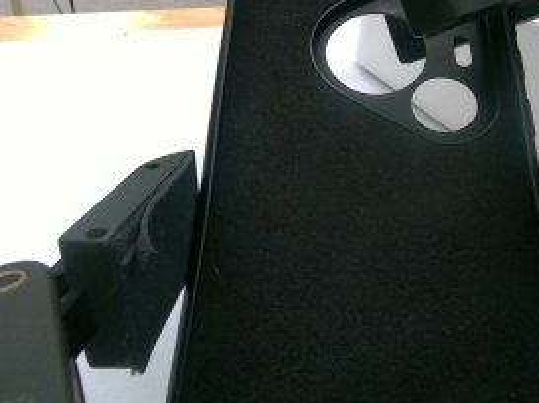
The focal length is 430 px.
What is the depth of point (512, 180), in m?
0.090
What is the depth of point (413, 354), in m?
0.075
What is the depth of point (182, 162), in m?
0.088
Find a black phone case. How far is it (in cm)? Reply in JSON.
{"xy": [378, 299], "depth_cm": 8.0}
